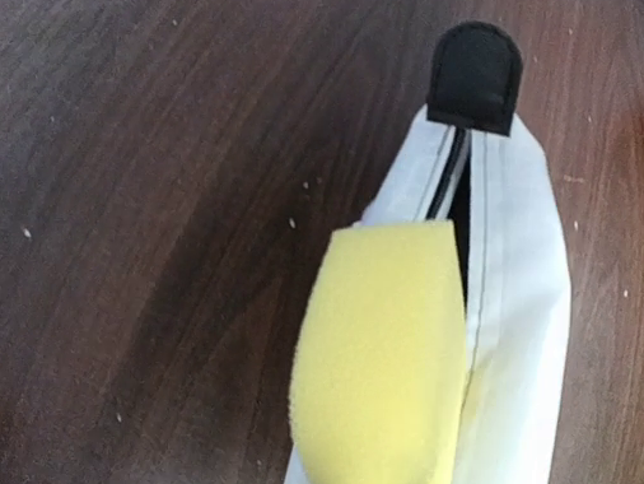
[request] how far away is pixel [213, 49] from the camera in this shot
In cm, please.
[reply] 24.4
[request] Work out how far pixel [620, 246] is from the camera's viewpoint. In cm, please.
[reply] 22.6
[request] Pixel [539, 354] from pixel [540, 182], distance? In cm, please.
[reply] 5.9
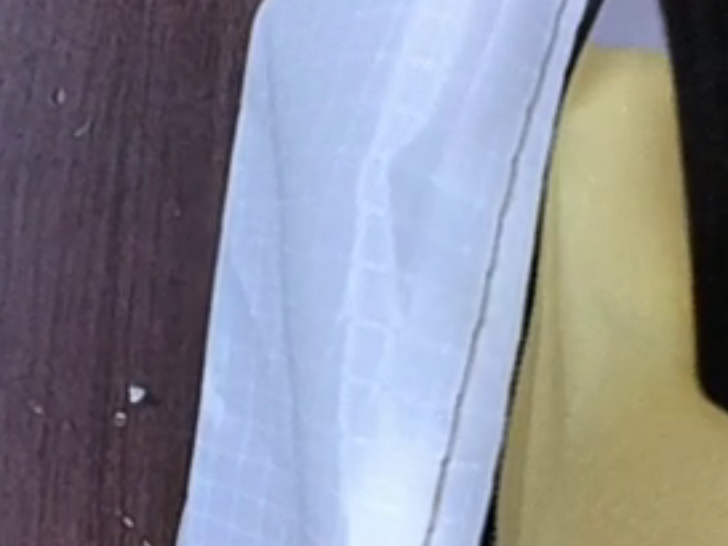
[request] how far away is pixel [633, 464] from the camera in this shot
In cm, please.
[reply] 8.5
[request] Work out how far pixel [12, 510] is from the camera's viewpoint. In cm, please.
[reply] 17.3
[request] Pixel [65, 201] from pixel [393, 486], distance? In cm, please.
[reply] 11.9
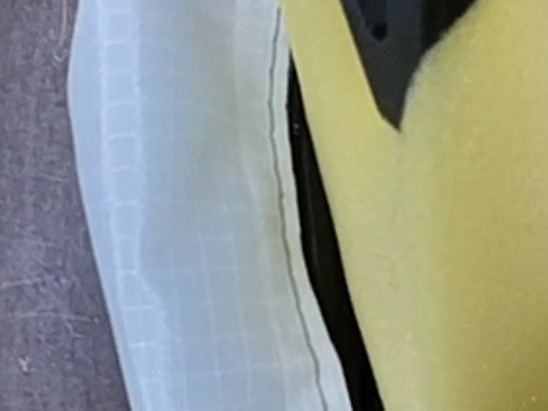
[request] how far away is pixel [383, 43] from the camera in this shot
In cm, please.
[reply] 7.8
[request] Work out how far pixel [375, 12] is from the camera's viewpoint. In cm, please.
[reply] 8.1
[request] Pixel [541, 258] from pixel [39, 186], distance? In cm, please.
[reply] 14.9
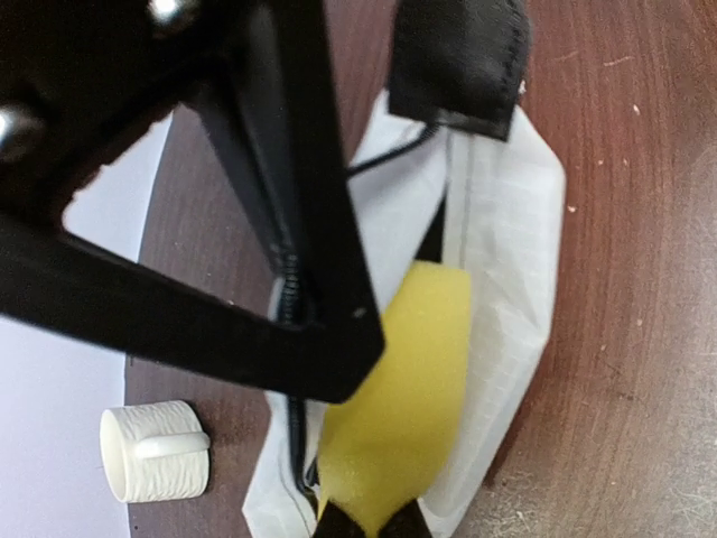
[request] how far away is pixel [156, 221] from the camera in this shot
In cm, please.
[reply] 45.7
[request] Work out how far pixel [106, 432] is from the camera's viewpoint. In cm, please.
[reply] 29.3
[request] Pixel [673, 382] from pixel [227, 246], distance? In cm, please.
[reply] 33.9
